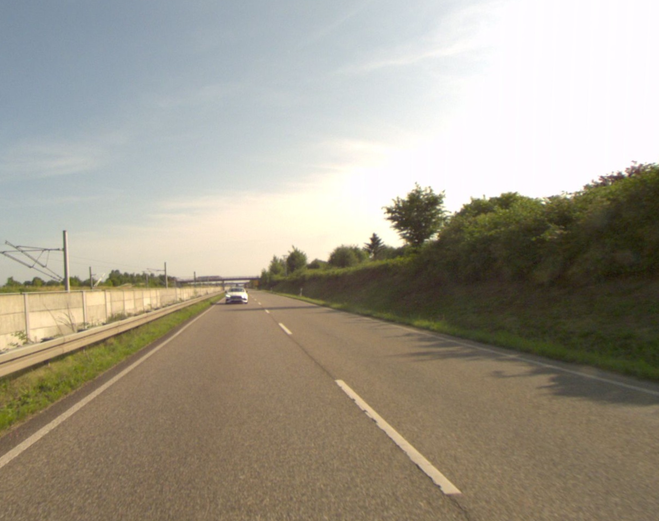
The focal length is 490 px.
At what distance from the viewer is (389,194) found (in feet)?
124

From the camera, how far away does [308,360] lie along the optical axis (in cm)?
990

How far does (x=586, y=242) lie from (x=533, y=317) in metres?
3.87

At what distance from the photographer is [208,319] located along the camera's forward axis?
23.4 m

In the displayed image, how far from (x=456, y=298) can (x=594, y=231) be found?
6.38 meters

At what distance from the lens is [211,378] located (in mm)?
8599

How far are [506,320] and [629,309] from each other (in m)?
3.65

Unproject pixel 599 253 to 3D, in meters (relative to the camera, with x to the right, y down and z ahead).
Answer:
(7.88, -0.14, 16.79)

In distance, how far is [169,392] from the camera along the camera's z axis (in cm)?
745

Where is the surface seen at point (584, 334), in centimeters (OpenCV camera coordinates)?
(584, 180, 1300)

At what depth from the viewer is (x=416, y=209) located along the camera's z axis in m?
36.6

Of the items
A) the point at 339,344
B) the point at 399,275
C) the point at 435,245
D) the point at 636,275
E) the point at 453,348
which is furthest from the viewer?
the point at 399,275

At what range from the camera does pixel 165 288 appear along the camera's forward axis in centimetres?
7160

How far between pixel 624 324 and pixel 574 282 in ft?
17.0

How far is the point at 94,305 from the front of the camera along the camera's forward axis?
104 feet

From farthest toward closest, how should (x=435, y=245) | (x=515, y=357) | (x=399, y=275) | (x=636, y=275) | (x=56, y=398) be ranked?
(x=399, y=275) → (x=435, y=245) → (x=636, y=275) → (x=515, y=357) → (x=56, y=398)

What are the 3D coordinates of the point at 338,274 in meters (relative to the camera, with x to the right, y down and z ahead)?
(0.46, 1.67, 57.03)

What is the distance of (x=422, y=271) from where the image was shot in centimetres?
3285

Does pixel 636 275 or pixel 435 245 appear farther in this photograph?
pixel 435 245

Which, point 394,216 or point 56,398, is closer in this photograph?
point 56,398

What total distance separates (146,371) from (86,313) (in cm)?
2398

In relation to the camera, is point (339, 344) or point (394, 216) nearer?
point (339, 344)

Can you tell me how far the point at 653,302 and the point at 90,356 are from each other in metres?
13.1
